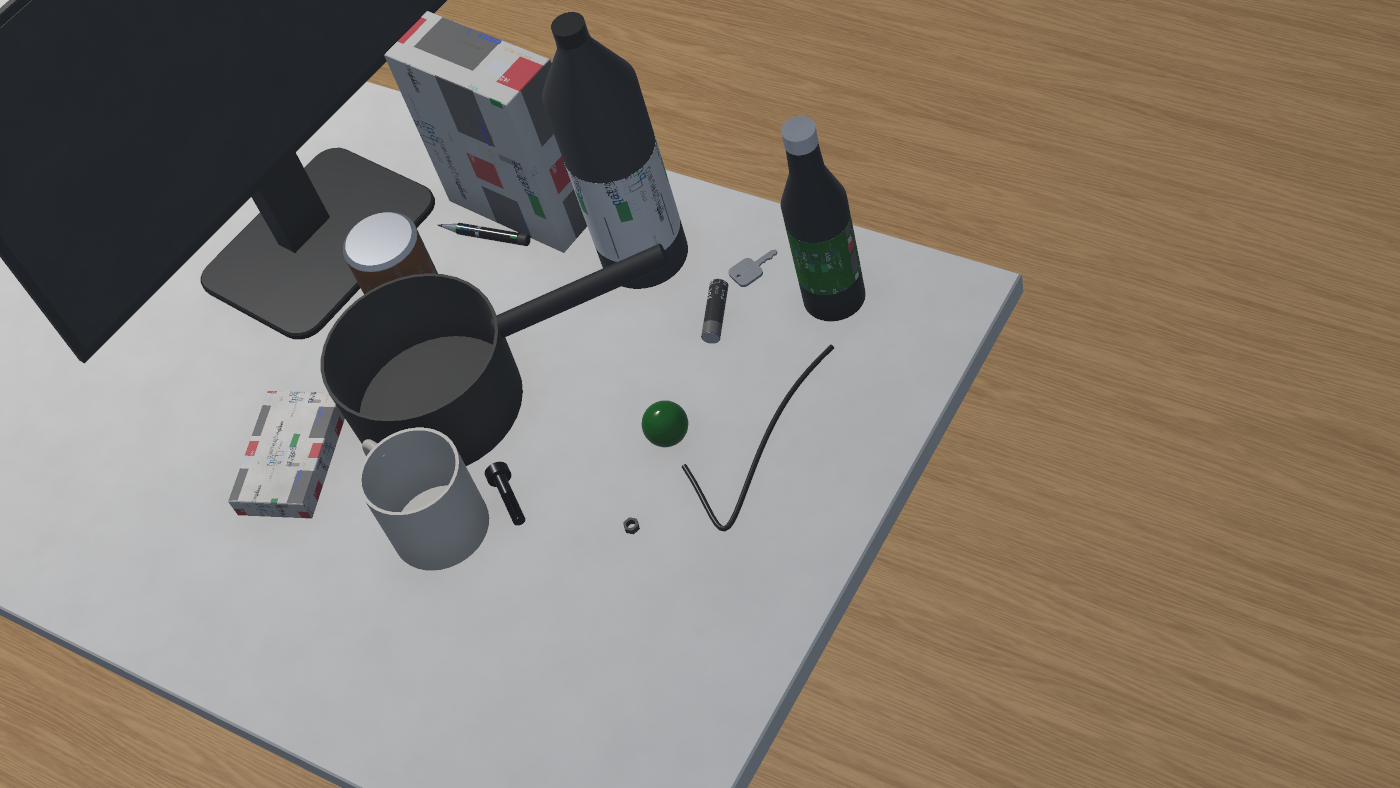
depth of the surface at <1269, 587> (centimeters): 221
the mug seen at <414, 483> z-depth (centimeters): 172
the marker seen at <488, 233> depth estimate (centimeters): 190
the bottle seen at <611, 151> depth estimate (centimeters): 168
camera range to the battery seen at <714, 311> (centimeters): 177
